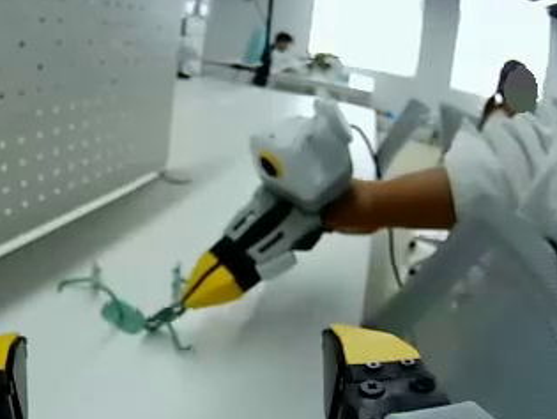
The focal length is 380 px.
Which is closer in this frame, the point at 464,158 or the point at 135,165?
the point at 464,158

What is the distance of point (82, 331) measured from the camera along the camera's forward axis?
0.925 ft

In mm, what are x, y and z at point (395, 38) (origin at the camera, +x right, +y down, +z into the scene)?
(1751, -2239, 4669)

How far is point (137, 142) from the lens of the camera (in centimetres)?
53.5

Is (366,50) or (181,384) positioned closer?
(181,384)

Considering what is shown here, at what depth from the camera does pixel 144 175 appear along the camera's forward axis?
586mm

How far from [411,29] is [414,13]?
239 millimetres

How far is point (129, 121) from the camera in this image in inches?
19.76

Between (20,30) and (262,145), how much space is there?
261 millimetres

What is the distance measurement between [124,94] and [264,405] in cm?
42.5

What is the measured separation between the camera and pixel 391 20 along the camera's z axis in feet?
15.114

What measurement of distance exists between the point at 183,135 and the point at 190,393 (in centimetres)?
72.0

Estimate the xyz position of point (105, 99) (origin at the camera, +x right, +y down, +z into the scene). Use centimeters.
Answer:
(-22.1, -14.2, 43.3)

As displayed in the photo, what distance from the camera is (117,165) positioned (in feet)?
1.657

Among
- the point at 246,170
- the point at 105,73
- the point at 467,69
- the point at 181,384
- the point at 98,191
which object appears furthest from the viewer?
the point at 467,69

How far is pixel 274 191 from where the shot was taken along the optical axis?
1.117ft

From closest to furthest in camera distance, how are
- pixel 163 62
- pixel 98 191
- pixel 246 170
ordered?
pixel 98 191, pixel 163 62, pixel 246 170

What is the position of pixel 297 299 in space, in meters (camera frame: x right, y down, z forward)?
(0.024, 0.097, 0.401)

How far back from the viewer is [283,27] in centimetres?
497.6

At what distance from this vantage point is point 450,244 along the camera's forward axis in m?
0.318

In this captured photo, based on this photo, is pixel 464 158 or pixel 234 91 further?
pixel 234 91

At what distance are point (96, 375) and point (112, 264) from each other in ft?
0.514

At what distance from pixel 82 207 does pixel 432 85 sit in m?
5.186
